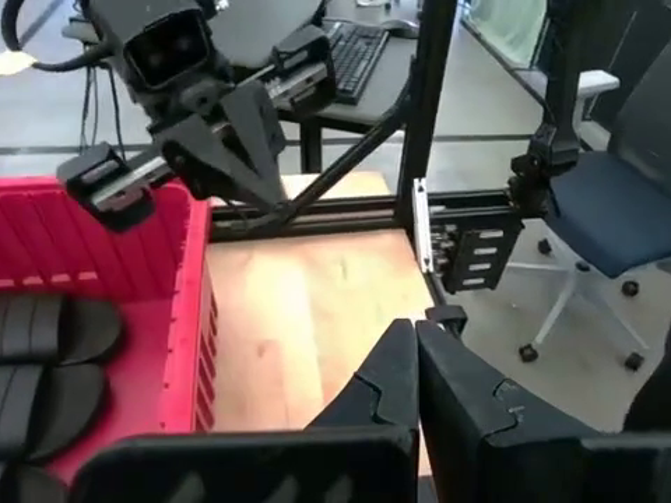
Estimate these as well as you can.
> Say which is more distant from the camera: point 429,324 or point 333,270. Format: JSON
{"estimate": "point 333,270"}
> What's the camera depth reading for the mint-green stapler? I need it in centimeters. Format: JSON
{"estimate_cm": null}
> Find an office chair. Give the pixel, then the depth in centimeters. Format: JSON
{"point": [621, 210], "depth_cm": 138.0}
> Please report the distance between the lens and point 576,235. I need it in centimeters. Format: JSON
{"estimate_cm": 135.0}
